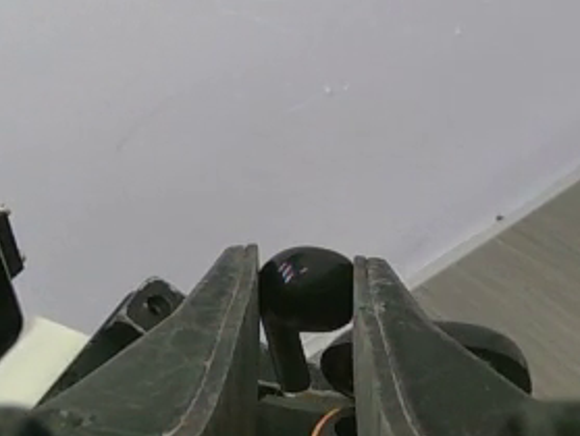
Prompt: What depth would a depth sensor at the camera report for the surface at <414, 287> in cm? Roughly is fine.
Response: 71 cm.

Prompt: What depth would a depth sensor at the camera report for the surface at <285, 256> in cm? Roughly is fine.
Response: 15 cm.

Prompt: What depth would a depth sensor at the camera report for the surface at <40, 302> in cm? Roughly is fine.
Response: 64 cm.

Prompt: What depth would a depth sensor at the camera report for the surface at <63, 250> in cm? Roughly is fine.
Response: 63 cm.

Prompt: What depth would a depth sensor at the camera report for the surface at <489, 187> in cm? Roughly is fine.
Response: 79 cm.

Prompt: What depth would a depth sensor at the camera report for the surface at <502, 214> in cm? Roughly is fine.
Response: 79 cm.

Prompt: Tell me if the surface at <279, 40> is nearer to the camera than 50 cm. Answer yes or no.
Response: No.

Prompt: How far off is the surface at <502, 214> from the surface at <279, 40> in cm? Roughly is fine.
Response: 29 cm.

